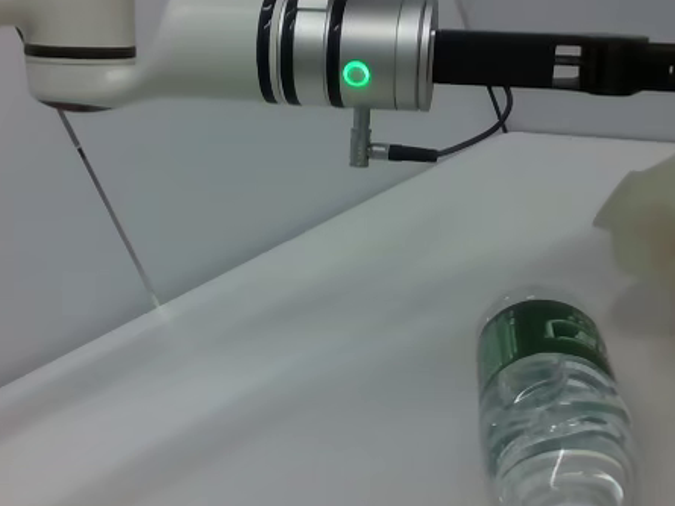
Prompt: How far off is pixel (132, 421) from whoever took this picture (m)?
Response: 0.659 m

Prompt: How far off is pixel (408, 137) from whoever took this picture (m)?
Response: 0.955 m

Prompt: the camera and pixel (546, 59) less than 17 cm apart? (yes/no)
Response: No

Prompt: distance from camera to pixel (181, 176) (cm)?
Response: 88.1 cm

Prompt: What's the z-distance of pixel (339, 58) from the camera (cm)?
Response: 42.9 cm

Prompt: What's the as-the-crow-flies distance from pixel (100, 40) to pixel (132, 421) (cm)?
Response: 31.1 cm

